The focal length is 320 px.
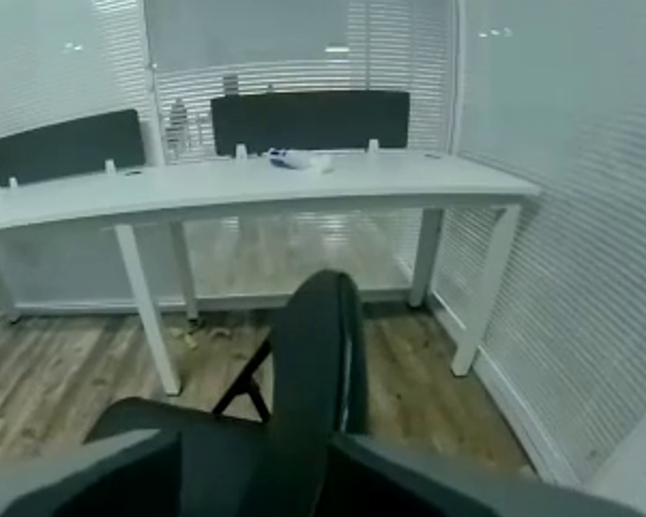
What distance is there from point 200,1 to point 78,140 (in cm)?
75.8

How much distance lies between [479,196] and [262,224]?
3.040ft

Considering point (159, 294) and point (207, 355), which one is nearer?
point (207, 355)

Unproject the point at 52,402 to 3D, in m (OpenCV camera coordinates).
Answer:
(-1.045, 0.576, 0.921)

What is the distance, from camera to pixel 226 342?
136.3 centimetres

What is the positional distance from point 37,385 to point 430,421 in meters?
1.58

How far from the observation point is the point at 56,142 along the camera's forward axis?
3.435 ft

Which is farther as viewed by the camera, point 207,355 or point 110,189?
point 207,355

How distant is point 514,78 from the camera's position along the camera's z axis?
99.2 centimetres

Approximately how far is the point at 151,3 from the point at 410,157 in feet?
3.85

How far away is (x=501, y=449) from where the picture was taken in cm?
94.5

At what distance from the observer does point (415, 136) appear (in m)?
1.38

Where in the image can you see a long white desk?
[202,191]

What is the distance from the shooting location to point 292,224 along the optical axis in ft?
4.96

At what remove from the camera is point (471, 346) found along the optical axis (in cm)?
119.2

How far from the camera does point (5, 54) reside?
0.85 metres

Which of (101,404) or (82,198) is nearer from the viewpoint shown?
(82,198)

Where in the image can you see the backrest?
[312,370]

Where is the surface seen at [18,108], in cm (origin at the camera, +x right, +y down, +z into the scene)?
(-129.5, -70.6, 96.2)
